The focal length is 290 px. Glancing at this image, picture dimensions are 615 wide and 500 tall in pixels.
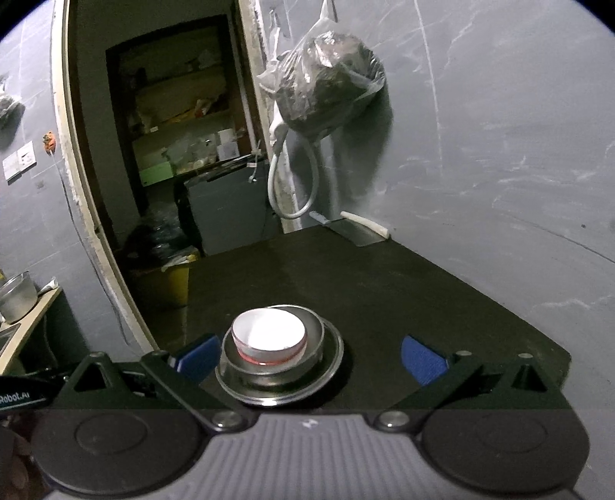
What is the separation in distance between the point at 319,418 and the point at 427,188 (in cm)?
53.6

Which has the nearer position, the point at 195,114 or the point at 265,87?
the point at 265,87

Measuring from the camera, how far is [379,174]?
0.65 metres

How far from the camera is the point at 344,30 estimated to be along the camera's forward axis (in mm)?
513

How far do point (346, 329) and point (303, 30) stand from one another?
0.83 meters

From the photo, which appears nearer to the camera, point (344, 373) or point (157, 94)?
point (344, 373)

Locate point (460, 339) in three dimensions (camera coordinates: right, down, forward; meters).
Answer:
(0.210, 0.102, 0.359)

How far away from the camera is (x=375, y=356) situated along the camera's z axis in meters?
0.37

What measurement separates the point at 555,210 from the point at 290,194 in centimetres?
90.3

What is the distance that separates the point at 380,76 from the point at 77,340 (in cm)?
142.1

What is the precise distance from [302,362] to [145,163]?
218.1 cm

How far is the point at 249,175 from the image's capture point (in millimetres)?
1295

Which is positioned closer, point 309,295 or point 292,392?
point 292,392

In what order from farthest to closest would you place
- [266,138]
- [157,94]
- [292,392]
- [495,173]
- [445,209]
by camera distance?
[157,94] > [266,138] > [445,209] > [495,173] > [292,392]

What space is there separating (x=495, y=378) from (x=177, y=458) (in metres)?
0.09

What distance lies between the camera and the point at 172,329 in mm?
1745

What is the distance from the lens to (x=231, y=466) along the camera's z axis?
4.0 centimetres

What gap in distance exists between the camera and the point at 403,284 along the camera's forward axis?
0.51 metres

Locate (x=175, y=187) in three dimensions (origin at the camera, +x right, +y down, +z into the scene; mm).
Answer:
(-1002, -581, 1855)

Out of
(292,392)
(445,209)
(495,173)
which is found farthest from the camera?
(445,209)

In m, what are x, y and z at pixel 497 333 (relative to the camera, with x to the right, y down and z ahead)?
(0.271, 0.097, 0.347)

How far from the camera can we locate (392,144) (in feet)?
1.84

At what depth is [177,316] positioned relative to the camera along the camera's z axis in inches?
73.63
